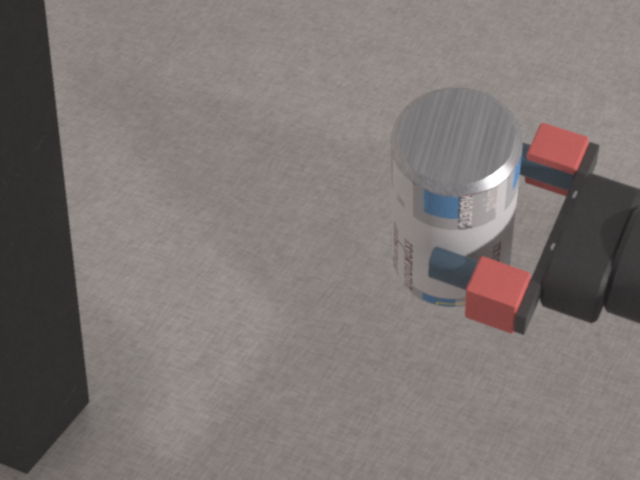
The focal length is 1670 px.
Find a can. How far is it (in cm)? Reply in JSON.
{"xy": [452, 185], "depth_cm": 82.1}
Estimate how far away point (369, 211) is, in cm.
231.2
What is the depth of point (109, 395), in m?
2.027
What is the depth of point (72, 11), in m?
2.718
